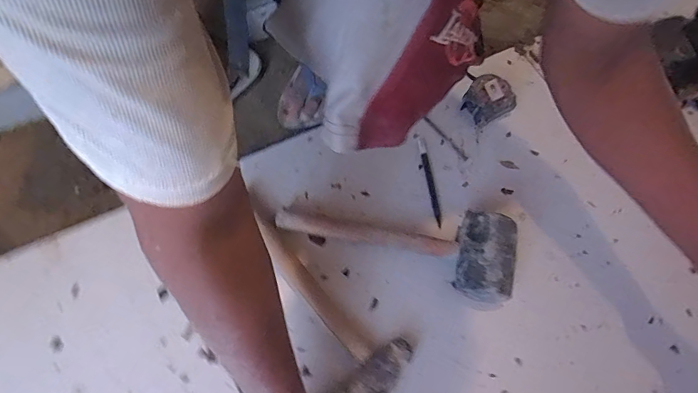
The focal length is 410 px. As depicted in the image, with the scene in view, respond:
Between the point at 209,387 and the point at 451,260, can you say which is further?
the point at 451,260

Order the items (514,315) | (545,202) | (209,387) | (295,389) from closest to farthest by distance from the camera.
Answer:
(295,389) < (209,387) < (514,315) < (545,202)

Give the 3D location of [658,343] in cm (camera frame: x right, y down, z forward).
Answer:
(40.5, 19.3, 53.7)

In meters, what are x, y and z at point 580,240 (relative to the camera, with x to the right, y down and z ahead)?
(0.326, 0.062, 0.576)

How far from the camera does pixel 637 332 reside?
536 mm

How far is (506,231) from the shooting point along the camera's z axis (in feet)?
1.619

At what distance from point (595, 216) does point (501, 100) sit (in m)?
0.217

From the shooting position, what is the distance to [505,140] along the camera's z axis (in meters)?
0.632

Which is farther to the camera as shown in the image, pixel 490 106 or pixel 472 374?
pixel 490 106

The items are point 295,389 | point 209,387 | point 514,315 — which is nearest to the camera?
point 295,389

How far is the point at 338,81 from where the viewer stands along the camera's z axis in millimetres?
258

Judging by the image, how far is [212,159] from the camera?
235 millimetres

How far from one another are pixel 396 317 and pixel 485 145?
296 millimetres

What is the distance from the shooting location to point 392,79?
0.255 m

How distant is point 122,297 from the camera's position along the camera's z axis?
1.680 feet

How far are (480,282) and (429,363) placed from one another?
12.3cm

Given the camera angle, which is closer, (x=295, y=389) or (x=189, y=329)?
(x=295, y=389)

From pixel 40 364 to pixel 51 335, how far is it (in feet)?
0.108

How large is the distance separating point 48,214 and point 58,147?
105mm

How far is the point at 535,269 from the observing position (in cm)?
55.5

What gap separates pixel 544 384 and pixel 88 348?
1.817 feet

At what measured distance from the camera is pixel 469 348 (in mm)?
515

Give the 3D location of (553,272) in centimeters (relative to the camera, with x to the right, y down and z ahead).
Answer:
(27.7, 10.3, 55.5)
